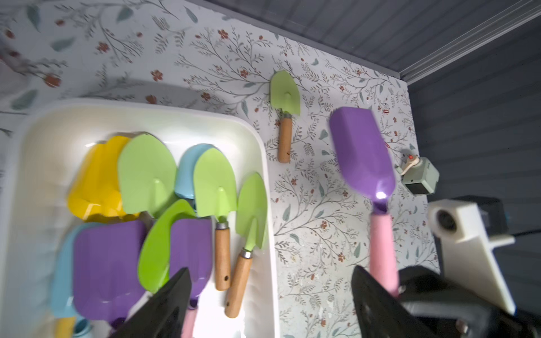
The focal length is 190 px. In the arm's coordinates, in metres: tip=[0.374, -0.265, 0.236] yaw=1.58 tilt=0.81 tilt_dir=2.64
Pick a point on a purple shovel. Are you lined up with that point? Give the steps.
Purple shovel: at (190, 230)
Spot straight below the gripper: (207, 237)
Offset right in the picture ≈ -0.024 m
Offset up in the picture ≈ 0.009 m
Picture right, in the arm's axes = (cos(yaw), sin(yaw)) = (cos(1.58), sin(1.58)) = (-0.009, 1.000)
Picture up, in the arm's axes = (-sin(yaw), cos(yaw)) = (-1.000, -0.009)
Move = offset right * picture right + offset up * picture up = -0.024 * (-0.009, 1.000) + 0.009 * (-1.000, -0.009) = (-0.009, -0.024) m
Goal = tip + move = (0.374, -0.265) + (-0.009, -0.024) = (0.365, -0.289) m
Distance to move = sqrt((-0.009)^2 + (-0.024)^2) = 0.026 m
Lined up (within 0.02 m)? 0.026 >= 0.02, so no
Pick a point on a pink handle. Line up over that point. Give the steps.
Pink handle: at (384, 271)
Spot straight below the gripper: (207, 237)
Offset right in the picture ≈ 0.119 m
Offset up in the picture ≈ -0.017 m
Picture right, in the arm's axes = (cos(yaw), sin(yaw)) = (cos(1.58), sin(1.58)) = (-0.009, 1.000)
Picture up, in the arm's axes = (-sin(yaw), cos(yaw)) = (-1.000, -0.009)
Move = offset right * picture right + offset up * picture up = 0.119 * (-0.009, 1.000) + (-0.017) * (-1.000, -0.009) = (0.016, 0.119) m
Goal = tip + move = (0.374, -0.265) + (0.016, 0.119) = (0.390, -0.146) m
Distance to move = sqrt(0.016^2 + 0.119^2) = 0.120 m
Lined up to begin with (within 0.02 m)? 0.120 >= 0.02, so no
